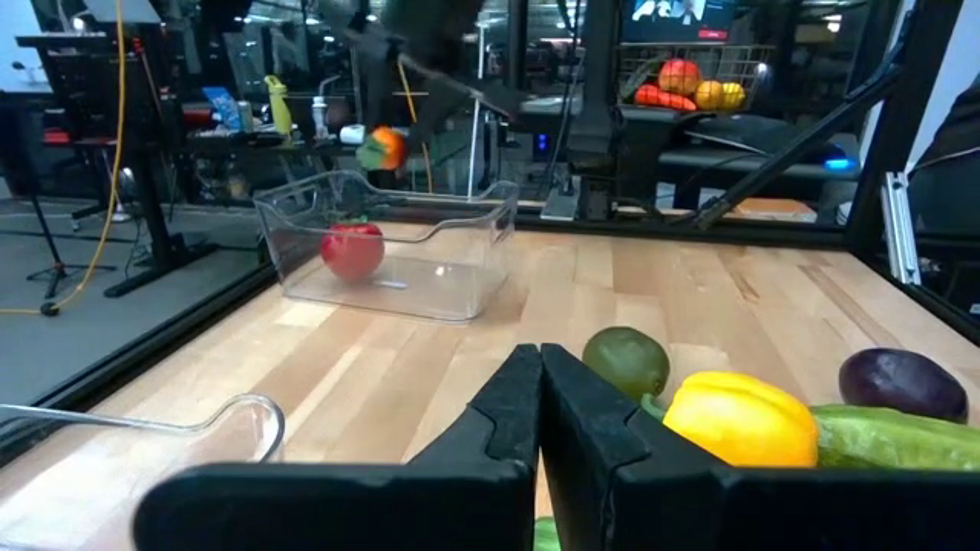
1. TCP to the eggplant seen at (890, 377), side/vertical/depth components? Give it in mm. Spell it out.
Two hundred fifty-two millimetres right, one hundred sixteen millimetres down, one hundred eighty-nine millimetres forward.
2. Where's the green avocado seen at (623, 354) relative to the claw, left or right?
Right.
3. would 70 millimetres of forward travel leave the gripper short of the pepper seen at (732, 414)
Yes.
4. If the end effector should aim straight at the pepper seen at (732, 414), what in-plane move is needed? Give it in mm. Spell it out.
One hundred fifteen millimetres right, ninety-nine millimetres down.
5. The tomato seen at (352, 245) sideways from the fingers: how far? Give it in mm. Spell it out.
One hundred fifty millimetres left.
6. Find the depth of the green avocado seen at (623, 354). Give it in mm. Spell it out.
Three hundred sixty-four millimetres.
